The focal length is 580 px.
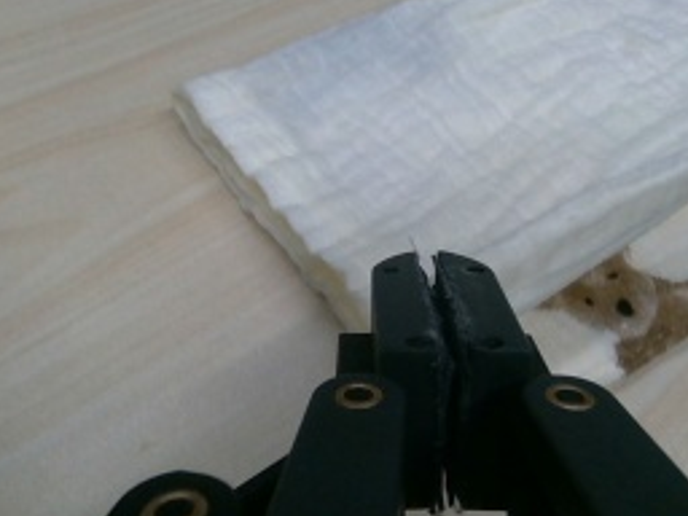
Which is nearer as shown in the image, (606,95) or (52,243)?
(52,243)

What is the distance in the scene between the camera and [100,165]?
175mm

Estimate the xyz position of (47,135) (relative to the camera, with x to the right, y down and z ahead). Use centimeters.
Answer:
(-8.9, -3.7, 18.0)

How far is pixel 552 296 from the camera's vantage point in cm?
15.2

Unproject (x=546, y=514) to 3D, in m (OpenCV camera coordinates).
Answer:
(0.023, 0.030, 0.065)

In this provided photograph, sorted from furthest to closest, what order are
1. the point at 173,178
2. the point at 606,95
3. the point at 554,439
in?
the point at 606,95, the point at 173,178, the point at 554,439

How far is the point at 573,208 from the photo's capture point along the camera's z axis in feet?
0.541

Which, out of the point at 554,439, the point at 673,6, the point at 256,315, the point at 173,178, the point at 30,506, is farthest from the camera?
the point at 673,6

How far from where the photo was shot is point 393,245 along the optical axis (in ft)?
0.524

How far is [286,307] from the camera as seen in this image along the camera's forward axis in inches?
5.97

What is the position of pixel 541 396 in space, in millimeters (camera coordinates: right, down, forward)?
(25, 17, 71)

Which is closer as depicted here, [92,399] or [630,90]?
[92,399]

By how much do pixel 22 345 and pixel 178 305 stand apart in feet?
0.123

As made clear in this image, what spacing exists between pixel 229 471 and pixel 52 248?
7.8cm

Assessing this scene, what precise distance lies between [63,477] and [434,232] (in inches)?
4.26

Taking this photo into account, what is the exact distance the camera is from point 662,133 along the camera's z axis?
185 millimetres

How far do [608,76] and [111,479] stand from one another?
19.8 cm

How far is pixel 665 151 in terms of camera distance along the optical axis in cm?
18.0

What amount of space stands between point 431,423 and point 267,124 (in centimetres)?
12.7

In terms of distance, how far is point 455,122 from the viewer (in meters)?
0.188

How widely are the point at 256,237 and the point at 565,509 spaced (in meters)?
0.119

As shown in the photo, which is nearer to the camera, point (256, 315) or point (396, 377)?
point (396, 377)

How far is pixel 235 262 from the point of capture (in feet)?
0.520
